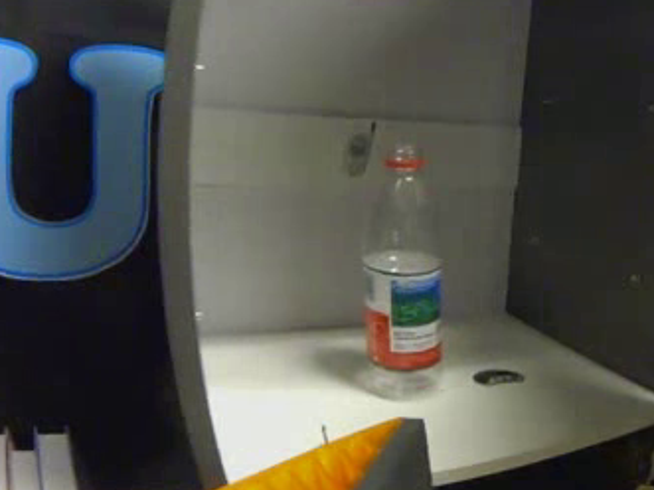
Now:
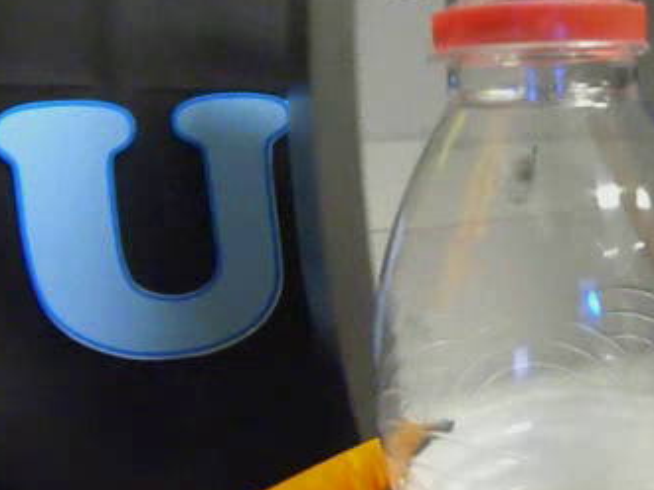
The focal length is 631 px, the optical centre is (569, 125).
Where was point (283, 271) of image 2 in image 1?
[148, 212]
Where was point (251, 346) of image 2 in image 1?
[109, 275]
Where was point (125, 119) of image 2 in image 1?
[29, 59]
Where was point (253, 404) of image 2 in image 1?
[107, 331]
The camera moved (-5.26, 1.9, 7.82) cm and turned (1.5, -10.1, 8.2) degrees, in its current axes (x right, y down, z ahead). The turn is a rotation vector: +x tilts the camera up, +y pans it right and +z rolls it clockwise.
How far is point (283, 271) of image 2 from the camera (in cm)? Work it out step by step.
Match in image 1: (148, 212)
Lens distortion: too large to triangulate
Depth ≈ 57.0 cm
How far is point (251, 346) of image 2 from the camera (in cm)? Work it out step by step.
Match in image 1: (109, 275)
Lens distortion: too large to triangulate
Depth ≈ 54.5 cm
